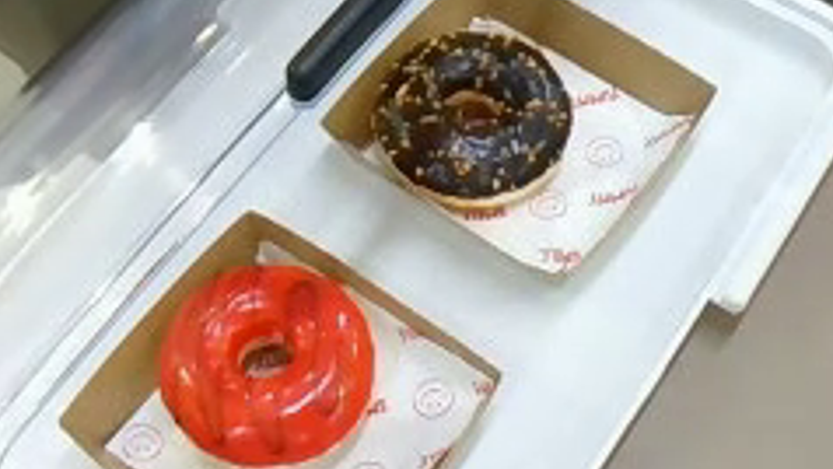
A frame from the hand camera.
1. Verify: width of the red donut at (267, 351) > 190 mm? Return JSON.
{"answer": false}
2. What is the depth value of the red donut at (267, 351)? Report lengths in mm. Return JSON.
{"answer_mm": 520}
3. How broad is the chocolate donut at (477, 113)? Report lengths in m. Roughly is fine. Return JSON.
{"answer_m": 0.09}
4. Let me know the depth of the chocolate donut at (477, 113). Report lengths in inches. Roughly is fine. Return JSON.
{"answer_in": 23}
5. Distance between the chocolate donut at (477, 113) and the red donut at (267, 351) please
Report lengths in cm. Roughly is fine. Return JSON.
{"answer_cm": 15}
